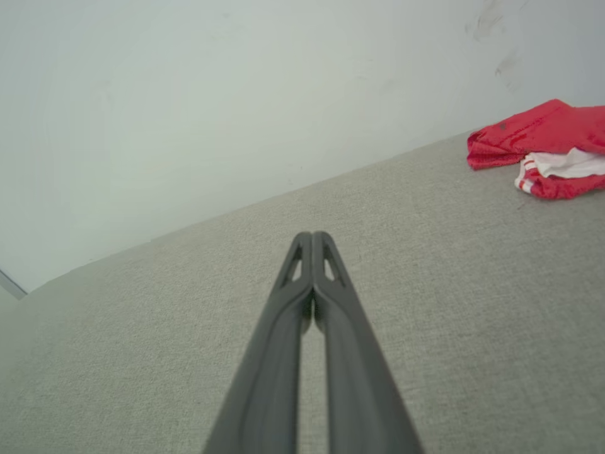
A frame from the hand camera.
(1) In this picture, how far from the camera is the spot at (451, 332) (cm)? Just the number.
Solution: 20.0
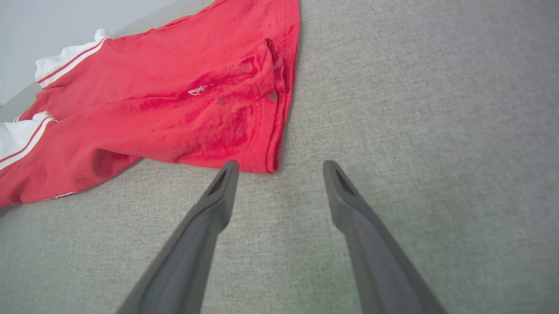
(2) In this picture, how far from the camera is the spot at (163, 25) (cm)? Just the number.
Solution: 29.7
